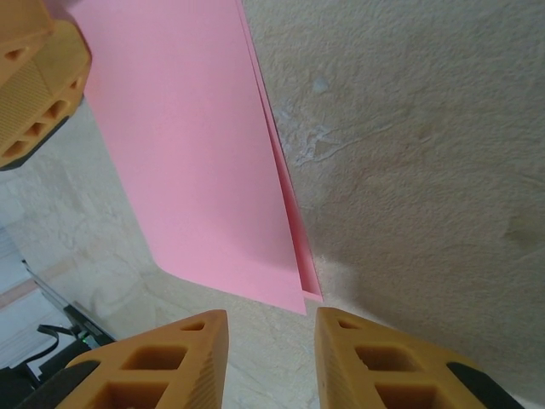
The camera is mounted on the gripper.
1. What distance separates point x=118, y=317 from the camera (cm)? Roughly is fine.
Around 31 cm
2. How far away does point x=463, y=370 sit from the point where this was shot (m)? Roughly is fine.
Around 0.06 m
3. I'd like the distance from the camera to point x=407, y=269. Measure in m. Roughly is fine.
Around 0.08 m
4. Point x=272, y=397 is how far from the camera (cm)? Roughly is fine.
Around 17 cm
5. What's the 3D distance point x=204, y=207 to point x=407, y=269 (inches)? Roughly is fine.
Around 3 in
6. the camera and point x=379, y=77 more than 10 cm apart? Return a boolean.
False
